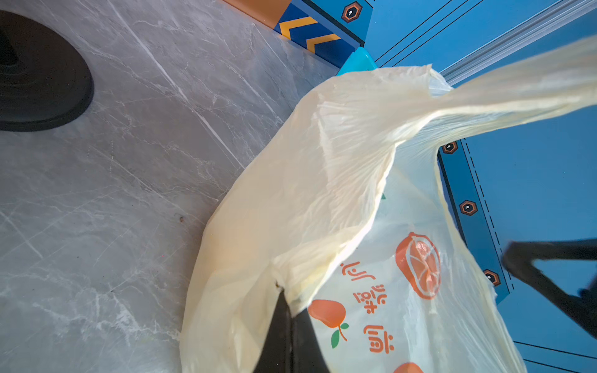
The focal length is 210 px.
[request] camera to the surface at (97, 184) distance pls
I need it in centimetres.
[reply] 22.7 centimetres
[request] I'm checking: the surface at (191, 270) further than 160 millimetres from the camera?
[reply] yes
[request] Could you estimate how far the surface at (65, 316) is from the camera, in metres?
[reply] 0.192 metres
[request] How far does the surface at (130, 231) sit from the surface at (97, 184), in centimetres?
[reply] 5.9 centimetres
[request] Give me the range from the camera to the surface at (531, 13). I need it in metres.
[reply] 0.537 metres
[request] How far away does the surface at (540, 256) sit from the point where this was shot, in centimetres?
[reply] 13.9 centimetres
